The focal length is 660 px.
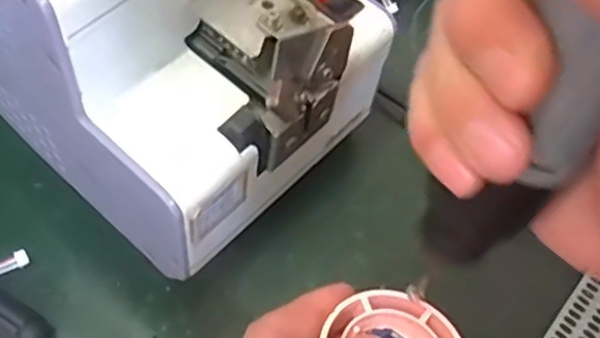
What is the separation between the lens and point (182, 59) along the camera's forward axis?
0.25 m

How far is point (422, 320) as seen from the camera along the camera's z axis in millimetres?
252

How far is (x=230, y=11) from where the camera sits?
0.23 m

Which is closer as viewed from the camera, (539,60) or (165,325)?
(539,60)

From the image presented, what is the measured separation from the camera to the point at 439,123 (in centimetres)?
16.0

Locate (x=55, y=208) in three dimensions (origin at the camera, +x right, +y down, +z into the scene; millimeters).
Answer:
(-113, 18, 296)

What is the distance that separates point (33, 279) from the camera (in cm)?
28.0

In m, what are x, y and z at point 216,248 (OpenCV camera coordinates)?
(-0.035, 0.033, 0.269)

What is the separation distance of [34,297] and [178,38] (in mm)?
129

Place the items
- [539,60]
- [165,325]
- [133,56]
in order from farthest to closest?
[165,325] > [133,56] > [539,60]

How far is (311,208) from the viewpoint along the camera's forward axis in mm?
299

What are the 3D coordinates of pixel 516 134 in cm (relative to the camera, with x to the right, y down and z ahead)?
(4.6, -0.7, 14.6)

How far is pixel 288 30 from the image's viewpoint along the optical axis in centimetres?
23.1

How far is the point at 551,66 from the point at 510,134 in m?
0.02

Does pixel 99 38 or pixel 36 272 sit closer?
pixel 99 38

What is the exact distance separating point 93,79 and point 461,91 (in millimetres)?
138

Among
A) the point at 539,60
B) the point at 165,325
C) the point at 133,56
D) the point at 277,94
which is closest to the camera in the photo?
the point at 539,60

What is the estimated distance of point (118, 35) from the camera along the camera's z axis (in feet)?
0.78

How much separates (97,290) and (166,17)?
12.1 cm

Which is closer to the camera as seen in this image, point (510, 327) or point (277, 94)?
point (277, 94)

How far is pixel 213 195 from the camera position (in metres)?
0.23

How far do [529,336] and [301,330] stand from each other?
0.10 m

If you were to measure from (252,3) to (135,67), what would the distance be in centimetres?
4.9
